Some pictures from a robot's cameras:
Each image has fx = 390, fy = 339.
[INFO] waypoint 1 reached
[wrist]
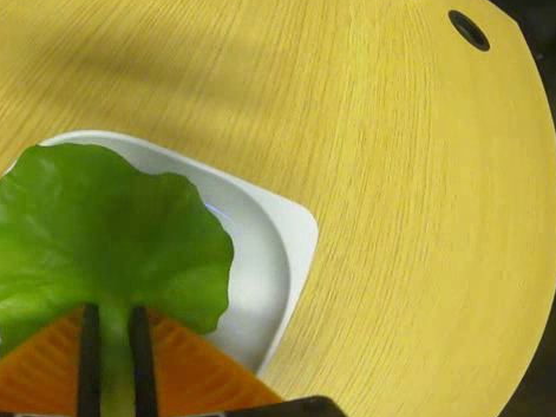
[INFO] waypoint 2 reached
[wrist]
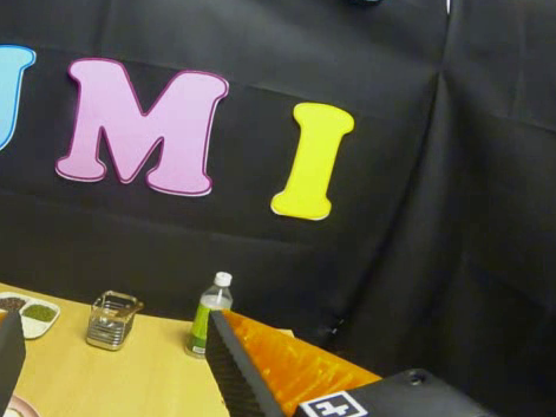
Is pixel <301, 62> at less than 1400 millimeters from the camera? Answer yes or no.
Yes
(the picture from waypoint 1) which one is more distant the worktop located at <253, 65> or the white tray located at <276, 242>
The worktop
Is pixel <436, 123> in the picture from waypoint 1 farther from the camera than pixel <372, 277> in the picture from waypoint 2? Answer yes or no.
No
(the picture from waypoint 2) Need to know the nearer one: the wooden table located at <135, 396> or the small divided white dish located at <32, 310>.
The wooden table
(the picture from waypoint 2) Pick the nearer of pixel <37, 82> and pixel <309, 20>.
Pixel <37, 82>
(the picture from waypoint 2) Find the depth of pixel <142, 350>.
Approx. 687 millimeters
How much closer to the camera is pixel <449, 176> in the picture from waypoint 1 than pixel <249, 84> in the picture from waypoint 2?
562 millimeters
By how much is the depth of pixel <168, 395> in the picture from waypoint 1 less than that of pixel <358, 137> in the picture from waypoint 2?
811 millimeters
